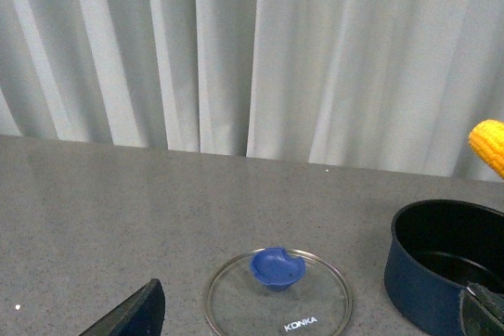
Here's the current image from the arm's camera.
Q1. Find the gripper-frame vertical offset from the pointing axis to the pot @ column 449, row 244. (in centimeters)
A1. 20.2 cm down

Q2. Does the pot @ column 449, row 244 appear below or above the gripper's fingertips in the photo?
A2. above

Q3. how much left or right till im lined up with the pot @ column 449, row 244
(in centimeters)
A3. 21.9 cm right

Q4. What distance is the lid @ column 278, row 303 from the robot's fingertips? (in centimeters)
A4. 33.1 cm

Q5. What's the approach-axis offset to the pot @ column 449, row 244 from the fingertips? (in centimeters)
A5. 32.0 cm

